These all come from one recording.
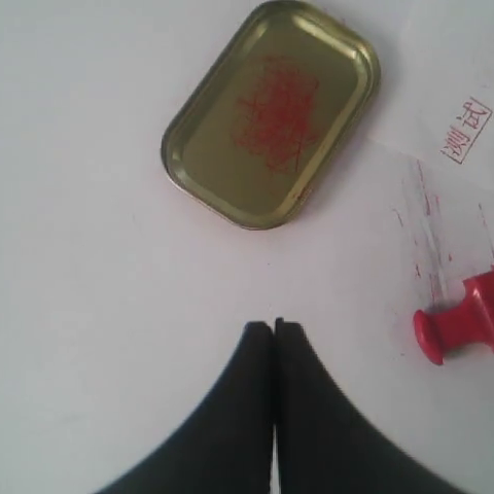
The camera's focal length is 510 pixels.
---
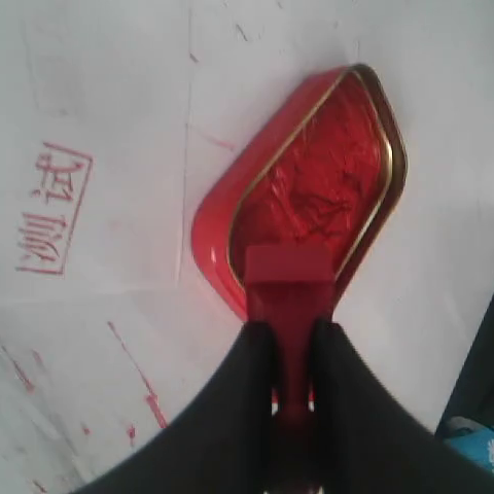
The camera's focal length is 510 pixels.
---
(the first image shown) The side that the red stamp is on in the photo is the right.
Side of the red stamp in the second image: left.
